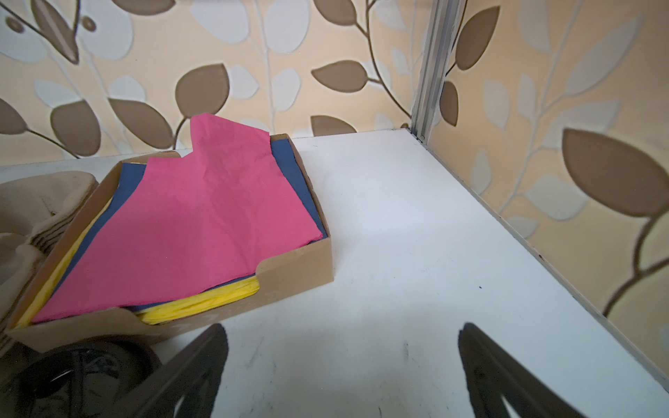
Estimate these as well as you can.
Query: Camera distance of the spot at pixel <506, 265>?
Result: approximately 24.1 centimeters
Query: Estimate how far from the lens the round black lid seen at <71, 376> is.
Result: approximately 14.3 centimeters
Query: Find the real distance, not the image one, between the pink sheet seen at <195, 224> and the cardboard tray seen at <297, 267>.
Result: approximately 10.7 centimeters
Query: What's the depth to the cardboard tray seen at <297, 267>?
Result: approximately 19.5 centimeters
